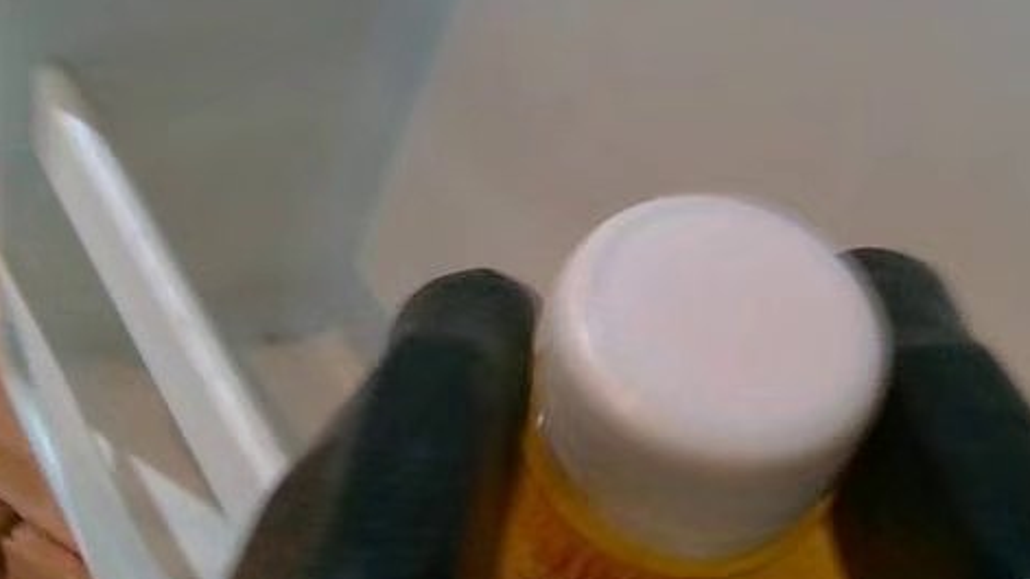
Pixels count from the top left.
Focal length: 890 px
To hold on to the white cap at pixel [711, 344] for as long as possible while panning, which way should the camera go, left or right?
Right.
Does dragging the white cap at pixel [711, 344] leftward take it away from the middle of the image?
No.
